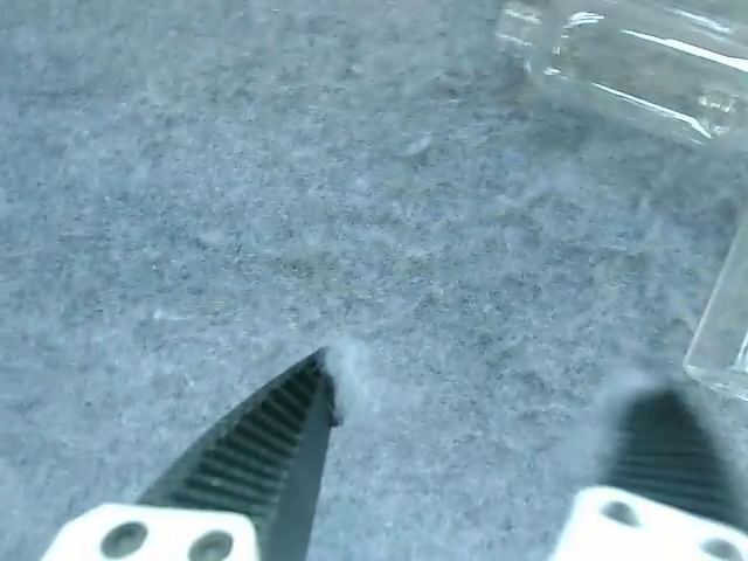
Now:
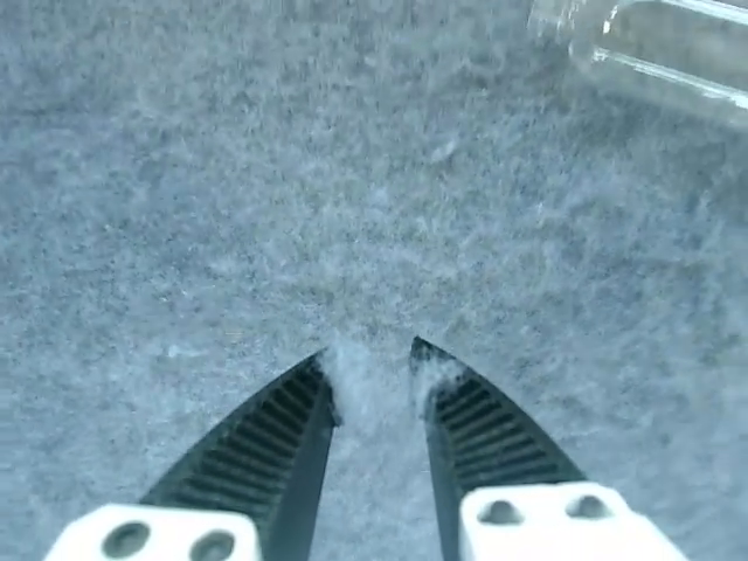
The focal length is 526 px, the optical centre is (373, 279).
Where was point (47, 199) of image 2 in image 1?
[53, 170]
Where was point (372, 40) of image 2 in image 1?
[360, 52]
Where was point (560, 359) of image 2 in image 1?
[520, 337]
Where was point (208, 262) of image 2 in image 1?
[199, 234]
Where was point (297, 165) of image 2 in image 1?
[287, 152]
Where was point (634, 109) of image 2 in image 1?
[583, 121]
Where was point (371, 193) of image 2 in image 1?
[352, 180]
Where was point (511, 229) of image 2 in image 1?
[476, 217]
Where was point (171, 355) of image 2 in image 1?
[155, 319]
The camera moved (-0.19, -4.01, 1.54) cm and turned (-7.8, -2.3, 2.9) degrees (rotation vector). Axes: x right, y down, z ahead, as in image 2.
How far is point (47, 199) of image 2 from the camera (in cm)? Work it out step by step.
Same point in image 1: (53, 170)
Lens distortion: small
With the camera's turn undone = (53, 170) rotated by (7.8, 2.3, -2.9) degrees = (64, 113)
Parallax in y = 113 − 199 = -86 px
Pixels from centre = 113 − 279 = -166 px
Depth = (focal length × move down − pixels from centre × move ahead) / parallax = (526 × (-4.01) − (-166) × 1.54) / (-86) = (-2109.26 − (-255.64)) / (-86) = -1853.62 / (-86) = 21.6 cm
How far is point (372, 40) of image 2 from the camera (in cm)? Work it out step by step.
Same point in image 1: (360, 52)
Lens distortion: small
With the camera's turn undone = (360, 52) rotated by (7.8, 2.3, -2.9) degrees = (367, -38)
Parallax in y = -38 − 40 = -78 px
Pixels from centre = -38 − 279 = -317 px
Depth = (focal length × move down − pixels from centre × move ahead) / parallax = (526 × (-4.01) − (-317) × 1.54) / (-78) = (-2109.26 − (-488.18)) / (-78) = -1621.08 / (-78) = 20.8 cm
